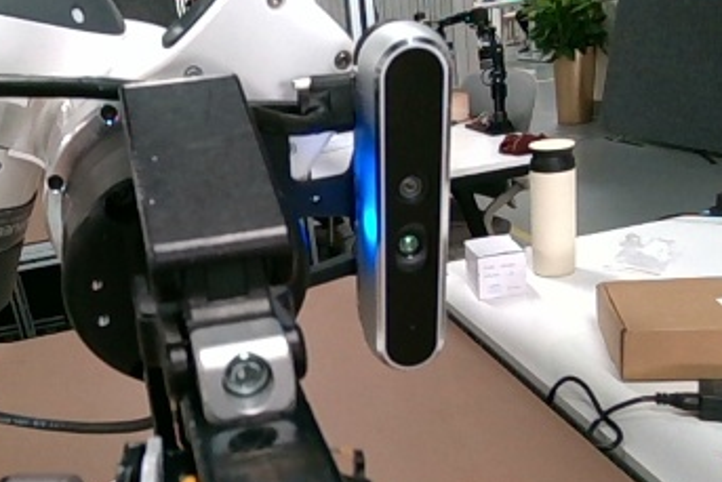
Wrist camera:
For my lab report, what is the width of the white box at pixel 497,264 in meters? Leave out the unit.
0.1

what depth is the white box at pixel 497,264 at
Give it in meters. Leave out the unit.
1.3

